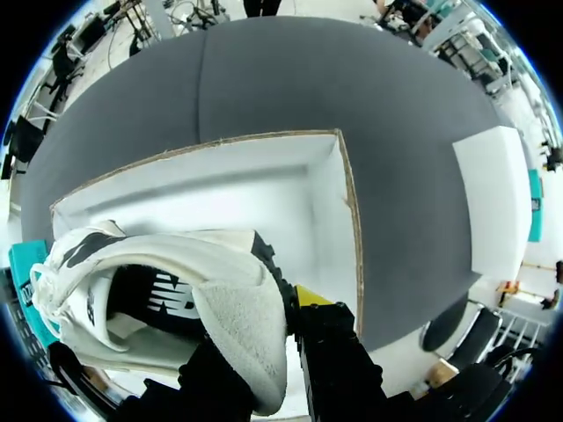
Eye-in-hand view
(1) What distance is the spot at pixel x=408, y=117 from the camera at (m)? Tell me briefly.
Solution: It's 0.236 meters away.
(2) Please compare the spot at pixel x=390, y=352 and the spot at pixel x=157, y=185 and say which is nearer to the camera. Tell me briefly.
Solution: The spot at pixel x=157, y=185, I think.
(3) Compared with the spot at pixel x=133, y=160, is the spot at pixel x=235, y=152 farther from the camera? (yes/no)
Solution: No
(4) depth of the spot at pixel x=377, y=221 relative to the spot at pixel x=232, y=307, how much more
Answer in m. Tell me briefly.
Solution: Something like 0.155 meters.
